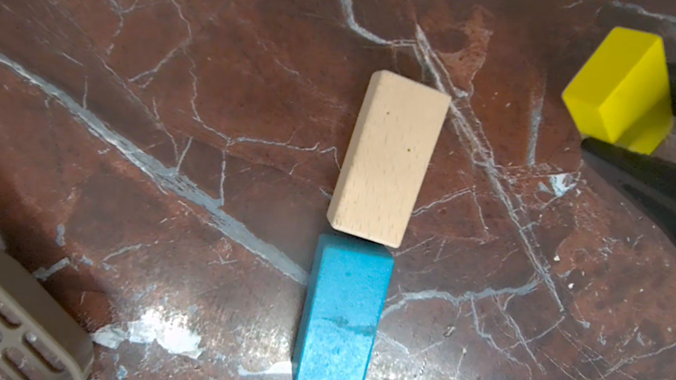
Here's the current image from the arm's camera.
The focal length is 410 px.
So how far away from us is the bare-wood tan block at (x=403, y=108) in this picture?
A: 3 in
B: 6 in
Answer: B: 6 in
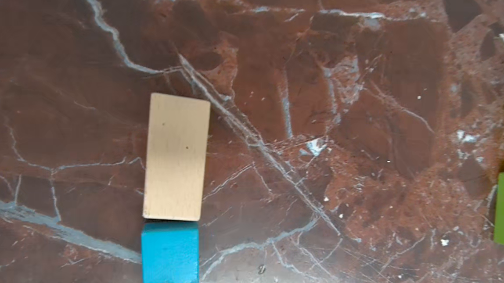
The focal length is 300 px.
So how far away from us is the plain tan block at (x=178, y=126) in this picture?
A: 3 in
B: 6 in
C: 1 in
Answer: B: 6 in
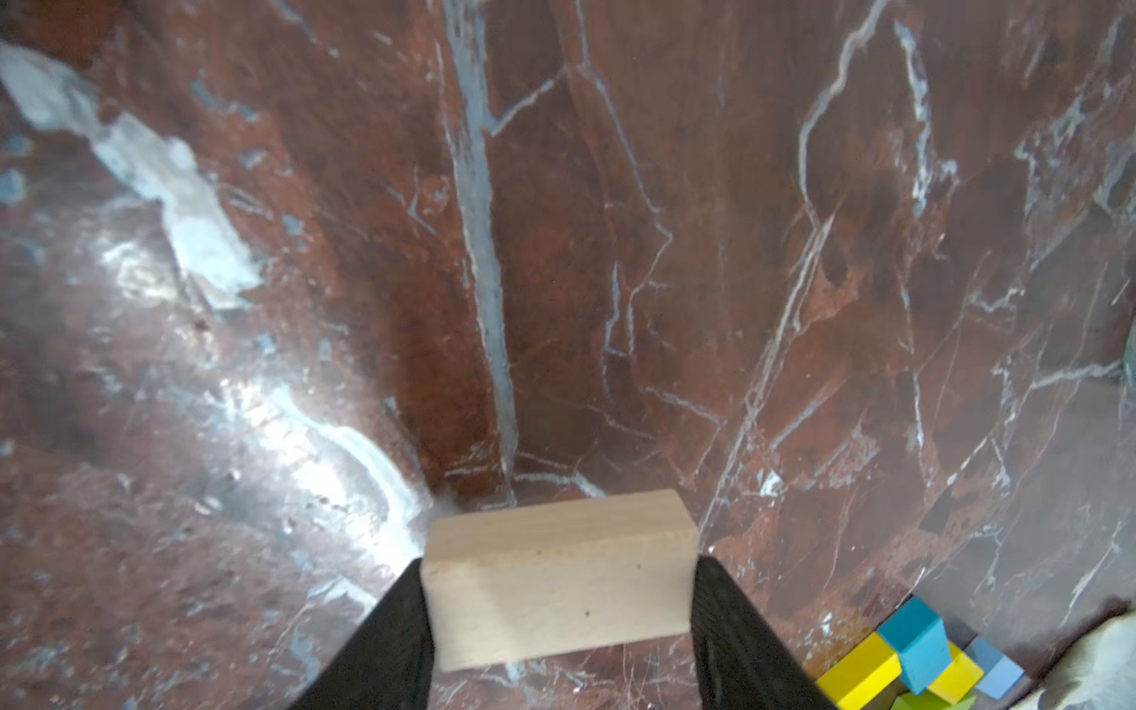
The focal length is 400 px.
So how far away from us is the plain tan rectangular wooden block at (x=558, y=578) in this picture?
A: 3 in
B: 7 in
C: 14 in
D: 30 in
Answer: A: 3 in
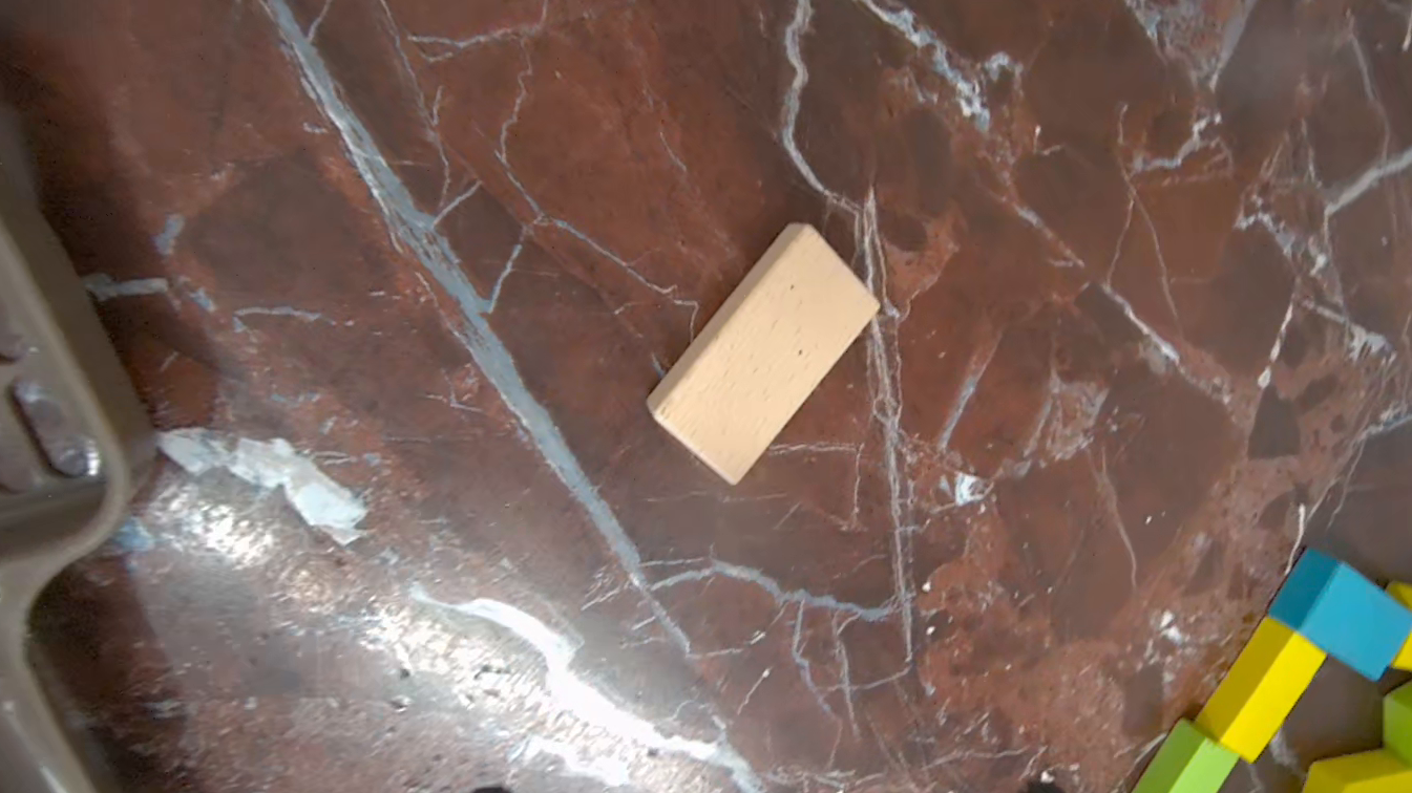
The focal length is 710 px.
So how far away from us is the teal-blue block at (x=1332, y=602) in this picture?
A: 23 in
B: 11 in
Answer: B: 11 in
